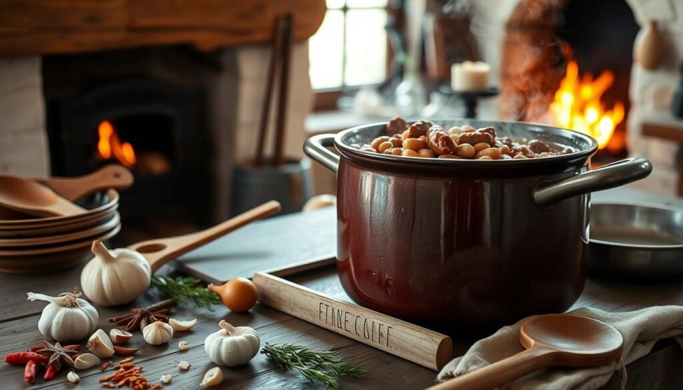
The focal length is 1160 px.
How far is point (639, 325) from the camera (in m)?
1.15
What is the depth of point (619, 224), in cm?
145.1
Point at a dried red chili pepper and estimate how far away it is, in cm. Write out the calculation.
Position in the image: (25, 358)
Edge pixels: (5, 359), (49, 357)
Size in the image = √((49 − 5)² + (359 − 357)²) = 44 px
Real size ≈ 4.3 cm
Depth = focal length × real size / size in the image = 1160 × 4.3 / 44 = 113.4 cm
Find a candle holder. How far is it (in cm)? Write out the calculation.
Position in the image: (471, 98)
Edge pixels: (439, 91), (499, 92)
Size in the image = √((499 − 439)² + (92 − 91)²) = 60 px
Real size ≈ 10.8 cm
Depth = focal length × real size / size in the image = 1160 × 10.8 / 60 = 208.8 cm
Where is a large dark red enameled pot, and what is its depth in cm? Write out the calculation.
Position in the image: (465, 226)
Edge pixels: (339, 229), (651, 169)
Size in the image = √((651 − 339)² + (229 − 169)²) = 318 px
Real size ≈ 31.0 cm
Depth = focal length × real size / size in the image = 1160 × 31.0 / 318 = 113.1 cm
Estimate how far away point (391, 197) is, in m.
1.14
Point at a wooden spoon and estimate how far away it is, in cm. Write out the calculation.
Position in the image: (198, 239)
Edge pixels: (145, 256), (279, 205)
Size in the image = √((279 − 145)² + (256 − 205)²) = 143 px
Real size ≈ 17.3 cm
Depth = focal length × real size / size in the image = 1160 × 17.3 / 143 = 140.3 cm
